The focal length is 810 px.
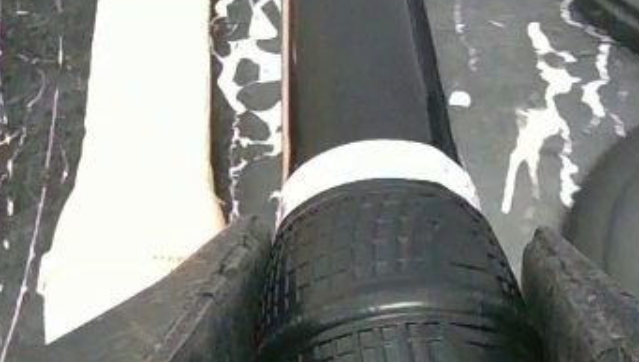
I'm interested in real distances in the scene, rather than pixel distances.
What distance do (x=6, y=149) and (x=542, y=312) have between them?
20.5cm

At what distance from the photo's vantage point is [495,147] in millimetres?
239

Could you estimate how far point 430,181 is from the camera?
0.435 ft

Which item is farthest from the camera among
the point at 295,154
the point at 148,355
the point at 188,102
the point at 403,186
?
the point at 188,102

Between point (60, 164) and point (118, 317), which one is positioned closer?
point (118, 317)

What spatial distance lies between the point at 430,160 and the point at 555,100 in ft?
0.386

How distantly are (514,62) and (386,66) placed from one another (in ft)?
0.347

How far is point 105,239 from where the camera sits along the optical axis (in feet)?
0.669

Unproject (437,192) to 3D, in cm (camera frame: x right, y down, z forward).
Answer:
(1.9, 0.2, 13.0)

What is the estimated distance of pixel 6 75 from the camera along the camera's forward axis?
28.2 cm

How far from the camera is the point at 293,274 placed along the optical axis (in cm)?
12.1

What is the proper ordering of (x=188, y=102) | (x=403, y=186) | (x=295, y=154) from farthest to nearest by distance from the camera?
(x=188, y=102) > (x=295, y=154) > (x=403, y=186)

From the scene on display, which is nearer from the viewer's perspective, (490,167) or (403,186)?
(403,186)

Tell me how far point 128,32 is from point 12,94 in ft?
0.205

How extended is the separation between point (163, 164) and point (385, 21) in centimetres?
8.2

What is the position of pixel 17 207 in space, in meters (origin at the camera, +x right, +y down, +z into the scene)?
(-0.092, 0.008, 0.262)

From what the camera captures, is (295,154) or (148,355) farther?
(295,154)

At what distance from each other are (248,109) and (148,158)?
1.97 inches

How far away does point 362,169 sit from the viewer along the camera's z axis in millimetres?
135

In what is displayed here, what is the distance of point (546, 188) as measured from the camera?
23.1cm

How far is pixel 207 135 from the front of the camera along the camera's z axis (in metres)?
0.234

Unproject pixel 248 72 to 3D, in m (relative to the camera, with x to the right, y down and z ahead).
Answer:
(-0.022, -0.035, 0.265)

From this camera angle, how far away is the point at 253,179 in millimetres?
250
